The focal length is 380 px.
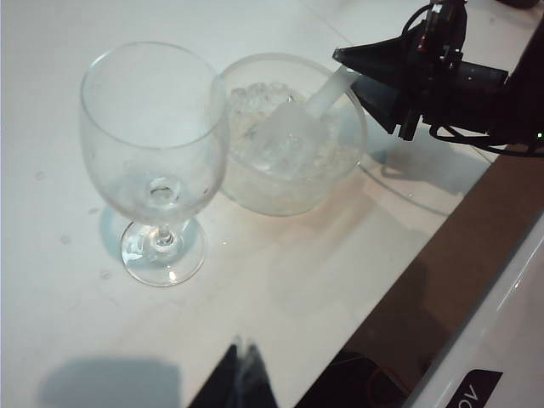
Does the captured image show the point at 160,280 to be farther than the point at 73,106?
No

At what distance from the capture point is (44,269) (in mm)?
320

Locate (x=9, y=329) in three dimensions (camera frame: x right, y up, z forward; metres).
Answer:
(-0.205, -0.095, 0.294)

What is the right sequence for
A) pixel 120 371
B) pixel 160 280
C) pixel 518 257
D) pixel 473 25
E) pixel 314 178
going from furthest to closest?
pixel 473 25 > pixel 518 257 > pixel 314 178 > pixel 160 280 > pixel 120 371

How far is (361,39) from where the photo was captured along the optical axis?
54.9cm

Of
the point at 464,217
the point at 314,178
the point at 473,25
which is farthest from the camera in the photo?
the point at 464,217

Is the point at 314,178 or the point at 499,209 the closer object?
the point at 314,178

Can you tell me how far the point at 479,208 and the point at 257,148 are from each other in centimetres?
141.0

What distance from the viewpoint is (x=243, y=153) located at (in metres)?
0.36

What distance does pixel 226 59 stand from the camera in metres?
0.47

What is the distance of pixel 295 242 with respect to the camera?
1.251ft

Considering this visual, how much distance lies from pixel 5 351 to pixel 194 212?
0.649ft

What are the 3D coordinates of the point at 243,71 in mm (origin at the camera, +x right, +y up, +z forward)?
(-35, 130, 377)

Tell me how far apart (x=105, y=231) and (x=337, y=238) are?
220 millimetres

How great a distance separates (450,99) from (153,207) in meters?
0.27

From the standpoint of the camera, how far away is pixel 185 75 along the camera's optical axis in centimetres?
20.1

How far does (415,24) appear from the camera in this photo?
588mm

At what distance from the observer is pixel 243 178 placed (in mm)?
345

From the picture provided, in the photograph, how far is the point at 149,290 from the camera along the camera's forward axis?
1.085ft

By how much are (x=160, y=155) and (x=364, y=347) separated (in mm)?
1144

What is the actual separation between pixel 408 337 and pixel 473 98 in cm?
105.1

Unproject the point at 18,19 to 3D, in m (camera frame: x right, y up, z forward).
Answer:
(-0.291, 0.207, 0.428)
